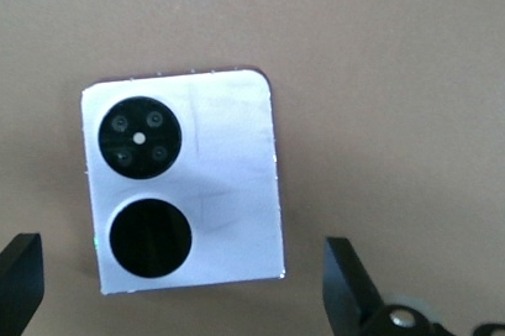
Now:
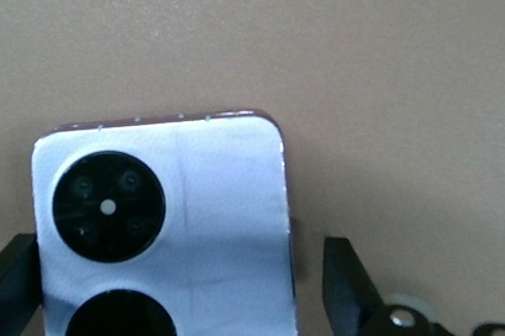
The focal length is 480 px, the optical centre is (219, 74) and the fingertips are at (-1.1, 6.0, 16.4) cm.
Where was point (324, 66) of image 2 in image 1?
[309, 33]
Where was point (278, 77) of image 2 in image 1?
[272, 42]
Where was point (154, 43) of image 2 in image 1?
[176, 15]
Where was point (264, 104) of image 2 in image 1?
[262, 63]
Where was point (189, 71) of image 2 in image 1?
[203, 37]
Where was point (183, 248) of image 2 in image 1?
[196, 169]
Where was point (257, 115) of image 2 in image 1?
[251, 69]
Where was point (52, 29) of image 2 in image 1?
[97, 3]
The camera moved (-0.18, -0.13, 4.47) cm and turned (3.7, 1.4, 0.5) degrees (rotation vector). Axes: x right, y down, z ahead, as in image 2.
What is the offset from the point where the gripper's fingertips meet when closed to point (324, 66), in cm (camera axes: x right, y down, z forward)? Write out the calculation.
Same point in image 1: (309, 33)
Lens distortion: small
With the camera's turn undone = (309, 33) rotated by (-3.7, -1.4, -0.5) degrees = (296, 63)
Shift in x = 296 - 324 = -28 px
Pixels from centre = 296 - 219 = 77 px
Depth = (focal length * move right - pixels from centre * move ahead) / shift = (480 * (-0.18) - 77 * 4.47) / (-28) = (-86.4 - 344.19) / (-28) = -430.59 / (-28) = 15.4 cm
Right of the camera = (x - centre x) * depth / focal length = (324 - 219) * 15.4 / 480 = 3.4 cm
Down from the camera = (y - centre y) * depth / focal length = (66 - 74) * 15.4 / 480 = -0.3 cm
Offset = (right, down, depth) - fingertips = (3.4, -0.3, 15.4) - (-1.1, 6.0, 16.4) = (4.5, -6.3, -1.0) cm
Is that point where the fingertips would close? no
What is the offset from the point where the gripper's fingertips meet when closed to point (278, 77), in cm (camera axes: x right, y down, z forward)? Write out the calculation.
Same point in image 1: (272, 42)
Lens distortion: small
With the camera's turn undone = (272, 42) rotated by (-3.7, -1.4, -0.5) degrees = (260, 73)
Shift in x = 260 - 278 = -18 px
Pixels from centre = 260 - 219 = 41 px
Depth = (focal length * move right - pixels from centre * move ahead) / shift = (480 * (-0.18) - 41 * 4.47) / (-18) = (-86.4 - 183.27) / (-18) = -269.67 / (-18) = 15.0 cm
Right of the camera = (x - centre x) * depth / focal length = (278 - 219) * 15.0 / 480 = 1.8 cm
Down from the camera = (y - centre y) * depth / focal length = (77 - 74) * 15.0 / 480 = 0.1 cm
Offset = (right, down, depth) - fingertips = (1.8, 0.1, 15.0) - (-1.1, 6.0, 16.4) = (2.9, -5.9, -1.4) cm
Is that point where the fingertips would close? no
